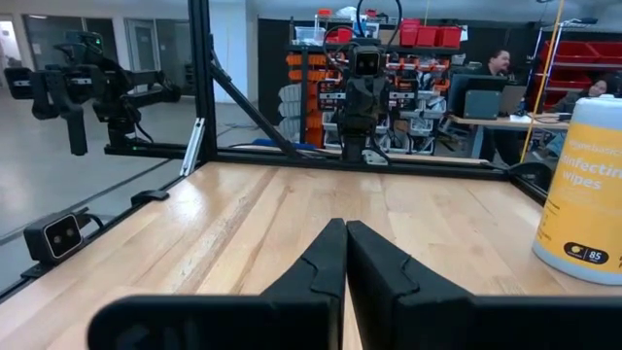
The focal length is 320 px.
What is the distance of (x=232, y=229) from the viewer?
0.481 m

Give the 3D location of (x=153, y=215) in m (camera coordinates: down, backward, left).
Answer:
(0.064, -0.516, 0.263)

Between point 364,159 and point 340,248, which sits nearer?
point 340,248

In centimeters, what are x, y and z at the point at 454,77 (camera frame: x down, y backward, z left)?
(-64.9, -203.6, -92.8)

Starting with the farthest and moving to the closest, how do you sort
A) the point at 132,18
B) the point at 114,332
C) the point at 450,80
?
1. the point at 132,18
2. the point at 450,80
3. the point at 114,332

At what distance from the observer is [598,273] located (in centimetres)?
38.3

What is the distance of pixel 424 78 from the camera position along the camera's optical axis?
7.040ft

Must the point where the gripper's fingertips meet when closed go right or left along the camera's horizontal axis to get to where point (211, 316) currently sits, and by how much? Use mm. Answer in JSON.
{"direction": "left", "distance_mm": 22}

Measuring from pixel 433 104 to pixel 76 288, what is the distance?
7.228 feet

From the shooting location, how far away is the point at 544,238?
423 millimetres

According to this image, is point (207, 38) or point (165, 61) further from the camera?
point (165, 61)

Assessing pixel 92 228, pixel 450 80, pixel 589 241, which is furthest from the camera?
pixel 450 80

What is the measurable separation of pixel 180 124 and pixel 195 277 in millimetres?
663

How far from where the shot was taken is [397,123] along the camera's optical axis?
2.213m

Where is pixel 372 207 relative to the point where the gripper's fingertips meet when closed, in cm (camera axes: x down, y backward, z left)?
(3.7, -46.0, -9.9)

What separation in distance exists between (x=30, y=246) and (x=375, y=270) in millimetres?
468

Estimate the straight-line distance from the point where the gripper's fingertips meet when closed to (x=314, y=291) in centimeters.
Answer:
5.1

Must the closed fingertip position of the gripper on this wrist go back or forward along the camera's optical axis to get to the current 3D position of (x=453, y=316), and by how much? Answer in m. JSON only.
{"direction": "back", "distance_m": 0.070}

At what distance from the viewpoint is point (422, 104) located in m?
2.168

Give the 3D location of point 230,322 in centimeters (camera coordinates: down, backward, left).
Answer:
(1.6, -3.5, 0.9)

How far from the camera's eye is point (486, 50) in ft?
11.637

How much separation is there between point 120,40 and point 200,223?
15.498 ft

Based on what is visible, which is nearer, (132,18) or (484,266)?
(484,266)

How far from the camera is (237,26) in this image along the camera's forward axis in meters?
3.725

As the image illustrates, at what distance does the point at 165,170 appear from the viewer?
2.446ft

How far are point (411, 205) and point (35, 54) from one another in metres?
5.233

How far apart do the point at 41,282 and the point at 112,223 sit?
144 mm
